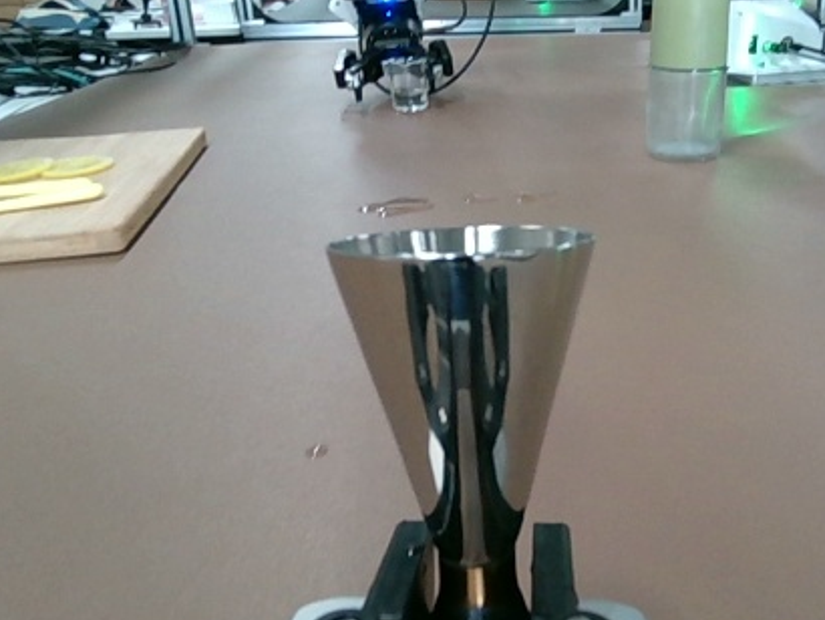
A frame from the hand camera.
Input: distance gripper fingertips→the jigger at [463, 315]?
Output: 74 mm
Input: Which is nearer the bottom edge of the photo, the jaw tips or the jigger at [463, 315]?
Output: the jaw tips
